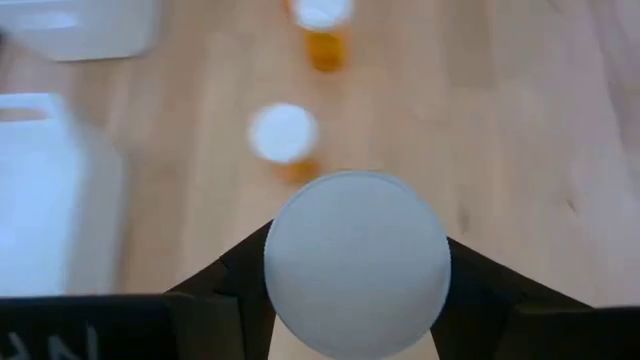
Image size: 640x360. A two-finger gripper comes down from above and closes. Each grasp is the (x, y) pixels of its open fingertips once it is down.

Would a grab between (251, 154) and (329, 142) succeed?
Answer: Yes

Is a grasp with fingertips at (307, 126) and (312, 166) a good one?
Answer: No

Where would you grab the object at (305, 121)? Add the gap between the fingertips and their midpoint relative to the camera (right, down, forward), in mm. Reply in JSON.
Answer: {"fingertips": [[251, 163], [327, 130]], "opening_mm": 67, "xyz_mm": [-27, -29, 262]}

